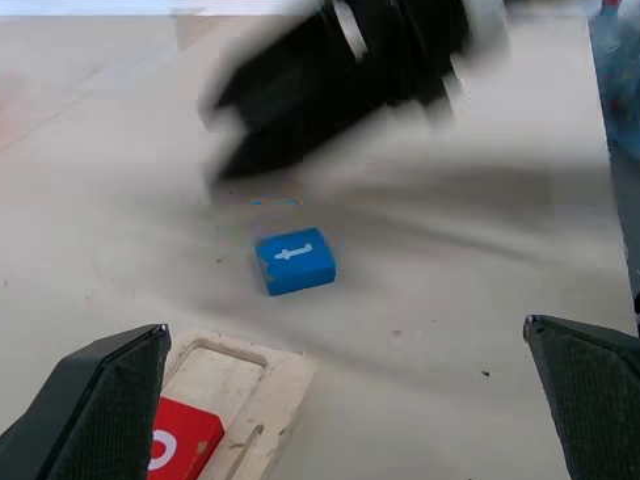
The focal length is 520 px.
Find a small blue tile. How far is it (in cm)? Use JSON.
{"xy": [295, 260], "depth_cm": 22.3}
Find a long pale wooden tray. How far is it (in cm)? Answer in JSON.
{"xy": [252, 384], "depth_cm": 18.7}
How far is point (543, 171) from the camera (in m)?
0.279
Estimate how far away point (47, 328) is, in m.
0.219
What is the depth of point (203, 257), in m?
0.246
